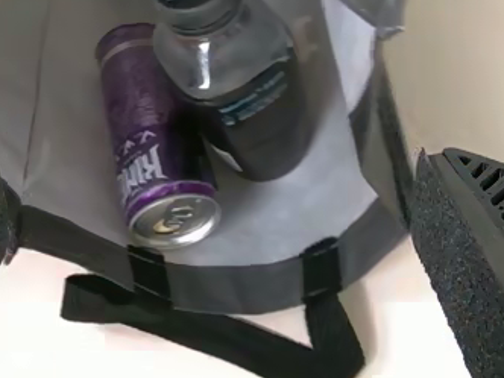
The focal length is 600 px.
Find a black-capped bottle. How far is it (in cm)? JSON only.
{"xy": [225, 47], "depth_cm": 31.0}
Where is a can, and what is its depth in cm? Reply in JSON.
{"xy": [164, 176], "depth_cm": 34.2}
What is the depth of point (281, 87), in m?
0.34
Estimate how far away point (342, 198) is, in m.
0.38
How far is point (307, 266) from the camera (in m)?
0.36
